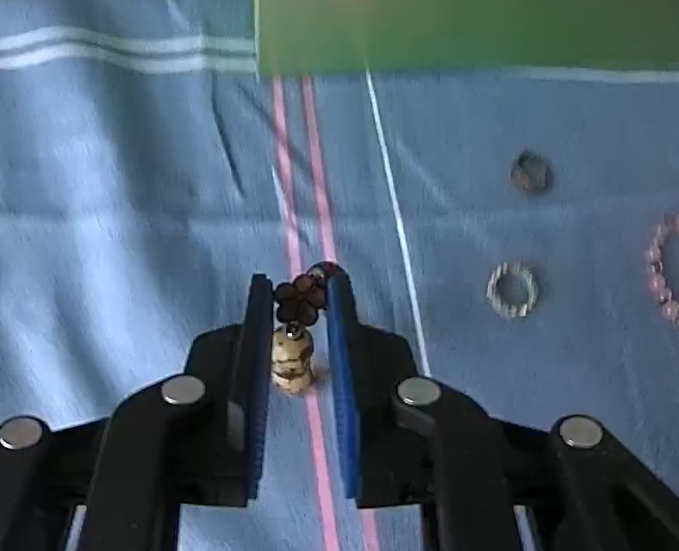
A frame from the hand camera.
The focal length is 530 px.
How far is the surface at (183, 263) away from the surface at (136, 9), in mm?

150 millimetres

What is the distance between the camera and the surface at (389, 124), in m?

0.24 metres

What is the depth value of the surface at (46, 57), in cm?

22 centimetres

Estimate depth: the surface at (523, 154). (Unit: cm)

24 centimetres

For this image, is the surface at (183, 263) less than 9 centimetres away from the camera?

no

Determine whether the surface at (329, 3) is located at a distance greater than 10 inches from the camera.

no

